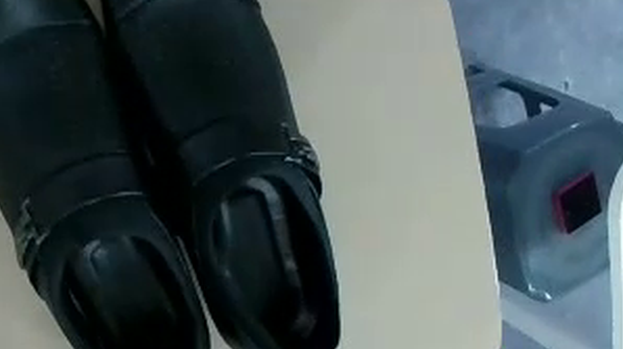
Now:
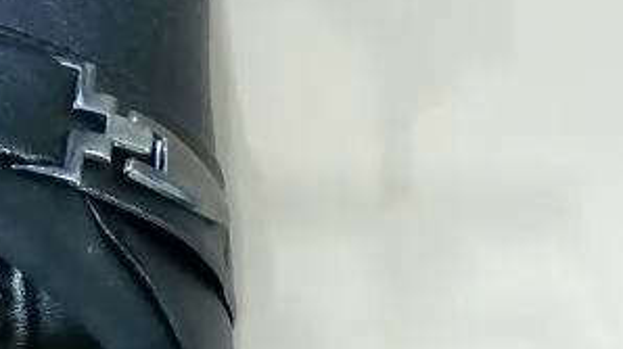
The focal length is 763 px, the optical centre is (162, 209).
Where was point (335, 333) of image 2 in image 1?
[363, 216]
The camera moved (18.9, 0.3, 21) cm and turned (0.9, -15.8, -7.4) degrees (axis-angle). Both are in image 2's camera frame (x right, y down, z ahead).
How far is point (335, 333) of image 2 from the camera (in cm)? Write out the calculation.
Match in image 1: (363, 216)
Lens distortion: small
Without the rotation = (363, 216) rotated by (-0.9, 15.8, 7.4) degrees = (608, 273)
Parallax in x = 608 − 335 = 273 px
Pixels from centre = 608 − 162 = 446 px
Depth = (focal length × move right − pixels from centre × move ahead) ÷ parallax = (763 × 18.9 − 446 × 21) ÷ 273 = (14420.7 − 9366) ÷ 273 = 5054.7 ÷ 273 = 18.5 cm
